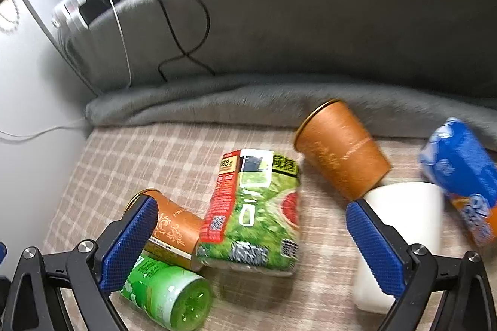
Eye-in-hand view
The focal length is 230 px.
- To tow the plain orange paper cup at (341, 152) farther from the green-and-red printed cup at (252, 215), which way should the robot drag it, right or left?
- right
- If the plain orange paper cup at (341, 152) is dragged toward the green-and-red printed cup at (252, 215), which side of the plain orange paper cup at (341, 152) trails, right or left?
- right
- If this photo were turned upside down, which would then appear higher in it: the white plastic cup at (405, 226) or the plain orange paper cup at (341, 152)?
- the white plastic cup
